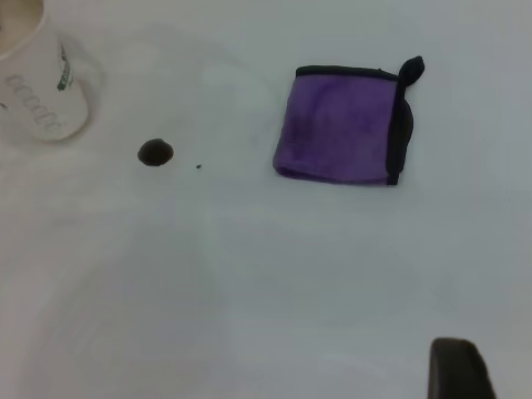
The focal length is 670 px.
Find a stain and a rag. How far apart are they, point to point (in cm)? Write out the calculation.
Stain: at (155, 151), depth ≈ 60.5 cm
Rag: at (339, 125), depth ≈ 59.5 cm
Offset across the image ≈ 16.6 cm
Depth offset = 60.5 - 59.5 = 1.0 cm
Total distance = √(offset across the image² + depth offset²) = √(16.6² + 1.0²) = 16.6 cm
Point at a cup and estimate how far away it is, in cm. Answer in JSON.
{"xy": [29, 83], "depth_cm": 53.8}
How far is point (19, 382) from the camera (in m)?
0.501
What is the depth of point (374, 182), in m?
0.567
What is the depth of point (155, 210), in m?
0.572
